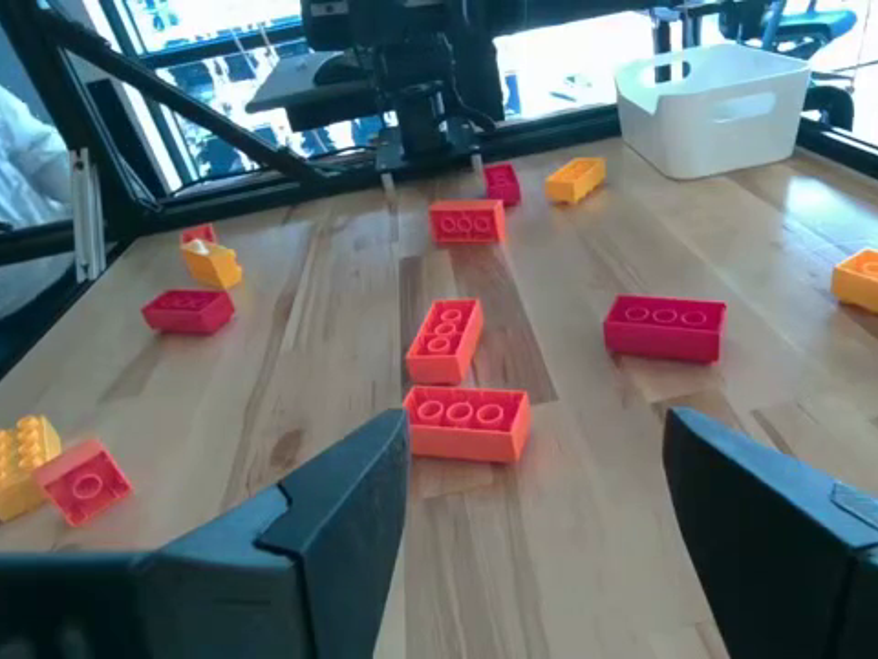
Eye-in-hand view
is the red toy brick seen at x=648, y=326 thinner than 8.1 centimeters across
yes
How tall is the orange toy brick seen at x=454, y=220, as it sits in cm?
3.0 centimeters
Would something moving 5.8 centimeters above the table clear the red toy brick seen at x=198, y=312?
yes
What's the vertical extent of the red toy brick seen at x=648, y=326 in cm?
2.5 centimeters
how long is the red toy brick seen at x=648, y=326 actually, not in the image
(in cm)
6.4 centimeters
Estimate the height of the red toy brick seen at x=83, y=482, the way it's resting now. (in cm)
3.3 centimeters
